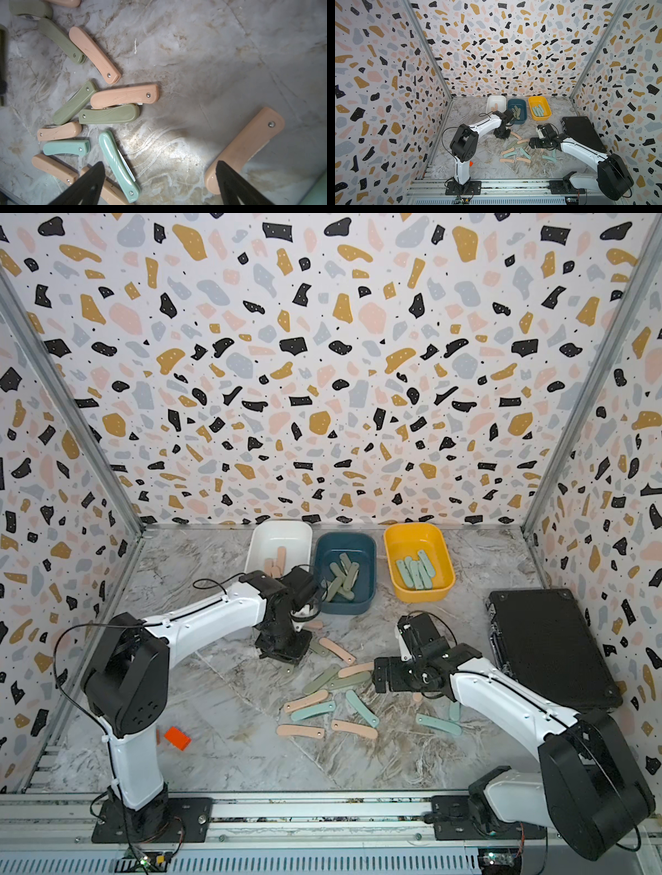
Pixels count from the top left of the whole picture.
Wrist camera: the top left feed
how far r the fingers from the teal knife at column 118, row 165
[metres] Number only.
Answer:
0.088
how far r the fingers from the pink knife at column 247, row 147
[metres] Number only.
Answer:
0.086
